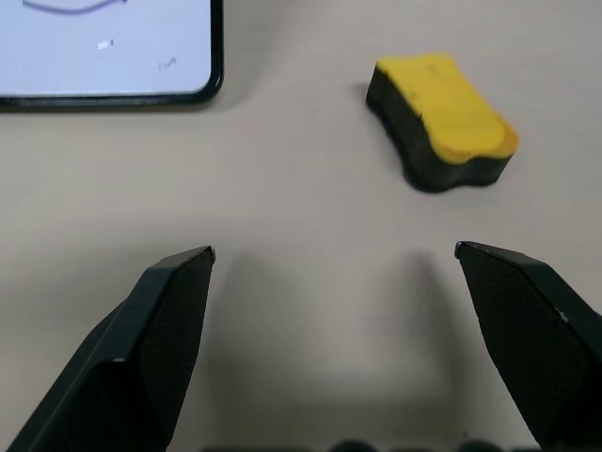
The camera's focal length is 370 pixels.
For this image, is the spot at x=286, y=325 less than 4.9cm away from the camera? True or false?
false
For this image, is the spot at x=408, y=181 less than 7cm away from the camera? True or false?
false
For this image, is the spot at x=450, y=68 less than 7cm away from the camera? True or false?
false
